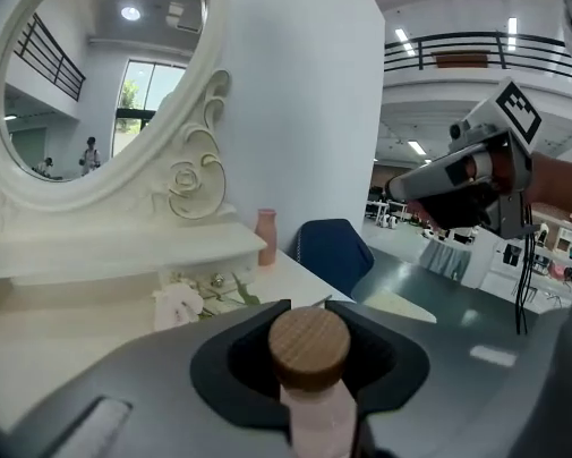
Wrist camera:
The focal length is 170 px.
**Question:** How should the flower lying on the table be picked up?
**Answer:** Grip it lightly by the stem so the petals aren't crushed.

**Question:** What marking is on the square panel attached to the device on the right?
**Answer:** It has a black-and-white blocky pattern that looks like a tracking marker.

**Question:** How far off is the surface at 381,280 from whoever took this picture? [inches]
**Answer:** 70.4

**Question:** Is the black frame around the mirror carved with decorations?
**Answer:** The mirror's frame has carved decorations, but it is white or cream, not black.

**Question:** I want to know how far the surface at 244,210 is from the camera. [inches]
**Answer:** 17.2

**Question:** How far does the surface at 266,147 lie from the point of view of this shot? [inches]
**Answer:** 16.6

